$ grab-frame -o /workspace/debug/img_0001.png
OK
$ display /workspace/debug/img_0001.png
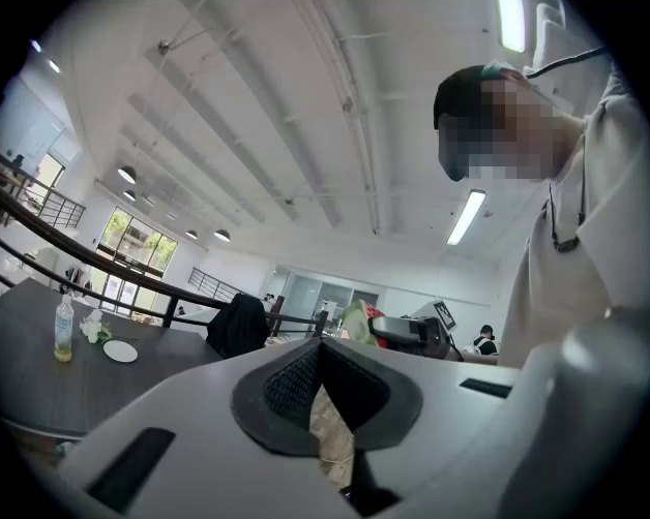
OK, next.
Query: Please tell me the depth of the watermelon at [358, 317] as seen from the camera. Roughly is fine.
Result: 22 cm
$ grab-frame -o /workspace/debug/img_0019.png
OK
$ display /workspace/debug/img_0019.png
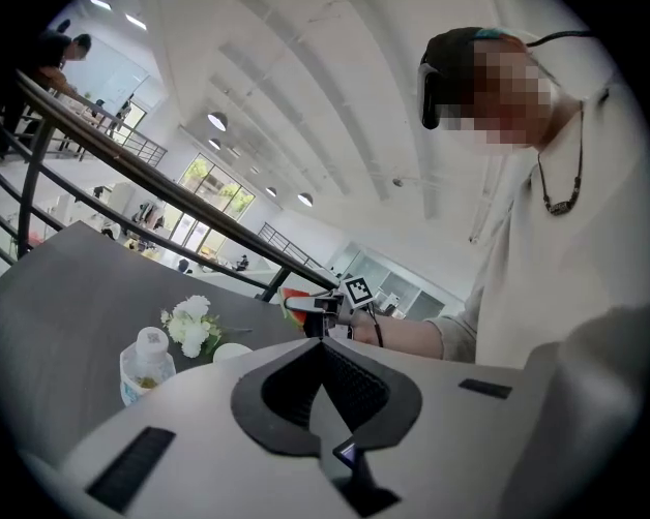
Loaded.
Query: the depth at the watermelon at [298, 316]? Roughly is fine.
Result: 31 cm
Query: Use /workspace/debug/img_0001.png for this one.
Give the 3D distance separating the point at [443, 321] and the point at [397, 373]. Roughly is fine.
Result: 25 cm
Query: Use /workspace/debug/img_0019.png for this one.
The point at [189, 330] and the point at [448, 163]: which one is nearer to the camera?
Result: the point at [189, 330]
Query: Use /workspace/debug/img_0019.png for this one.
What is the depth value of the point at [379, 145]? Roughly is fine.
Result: 273 cm
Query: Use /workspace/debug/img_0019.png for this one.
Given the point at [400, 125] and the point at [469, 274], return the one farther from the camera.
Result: the point at [469, 274]
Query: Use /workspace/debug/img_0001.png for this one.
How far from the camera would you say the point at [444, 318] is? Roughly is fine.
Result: 23 cm
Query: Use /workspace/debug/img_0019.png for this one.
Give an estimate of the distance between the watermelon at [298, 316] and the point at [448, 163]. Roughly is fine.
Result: 332 cm
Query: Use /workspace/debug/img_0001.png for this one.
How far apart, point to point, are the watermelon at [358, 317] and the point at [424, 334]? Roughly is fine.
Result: 11 cm
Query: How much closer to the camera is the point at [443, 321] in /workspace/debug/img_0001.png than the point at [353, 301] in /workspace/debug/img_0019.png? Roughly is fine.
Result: 9 cm
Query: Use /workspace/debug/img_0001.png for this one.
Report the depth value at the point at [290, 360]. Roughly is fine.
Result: 8 cm
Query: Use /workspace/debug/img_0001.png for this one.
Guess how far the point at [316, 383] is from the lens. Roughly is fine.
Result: 9 cm
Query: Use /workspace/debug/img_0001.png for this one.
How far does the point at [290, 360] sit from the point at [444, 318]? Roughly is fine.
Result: 29 cm
